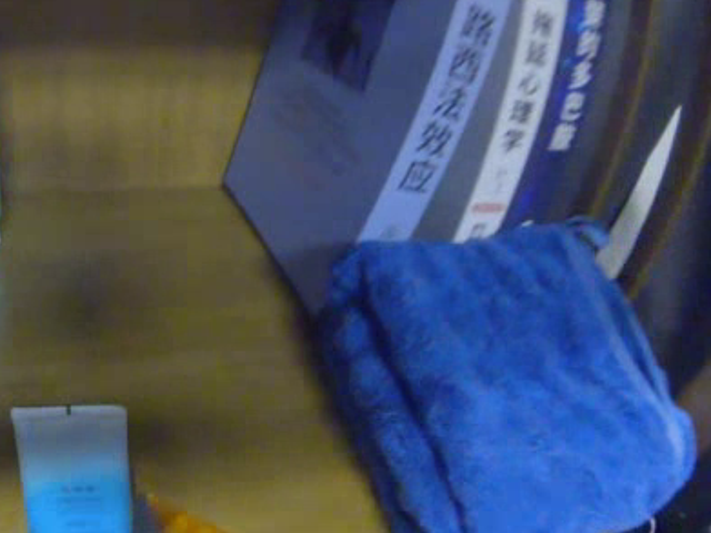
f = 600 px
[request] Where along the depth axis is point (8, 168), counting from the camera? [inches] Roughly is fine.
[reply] Approx. 13in
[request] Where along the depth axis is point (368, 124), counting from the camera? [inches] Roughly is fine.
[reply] Approx. 12in
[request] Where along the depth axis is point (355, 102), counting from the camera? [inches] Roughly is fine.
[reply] Approx. 12in
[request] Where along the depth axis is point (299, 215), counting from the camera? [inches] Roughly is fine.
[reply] Approx. 14in
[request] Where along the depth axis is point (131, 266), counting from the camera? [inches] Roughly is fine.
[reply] Approx. 13in
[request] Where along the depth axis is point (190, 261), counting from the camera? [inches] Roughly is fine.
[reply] Approx. 14in
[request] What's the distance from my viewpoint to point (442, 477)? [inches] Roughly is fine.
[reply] Approx. 8in
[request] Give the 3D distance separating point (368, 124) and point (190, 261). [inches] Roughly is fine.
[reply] Approx. 6in
